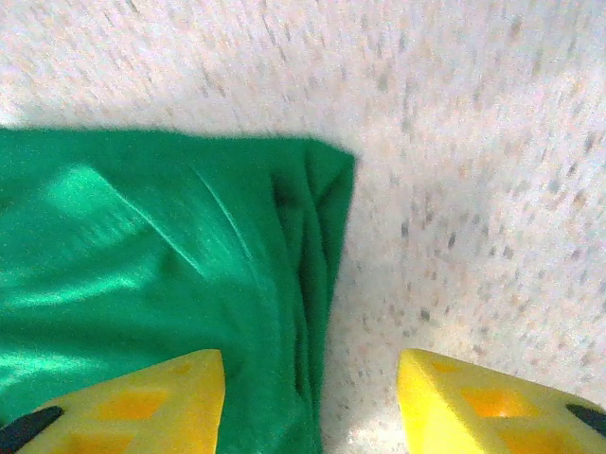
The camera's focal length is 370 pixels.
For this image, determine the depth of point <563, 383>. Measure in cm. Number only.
11.7
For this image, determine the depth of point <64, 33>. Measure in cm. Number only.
17.9
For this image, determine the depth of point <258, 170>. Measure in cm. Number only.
12.3
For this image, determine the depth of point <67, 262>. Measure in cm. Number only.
12.7
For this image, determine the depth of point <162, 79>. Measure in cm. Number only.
16.2
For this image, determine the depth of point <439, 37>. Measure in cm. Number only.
12.3
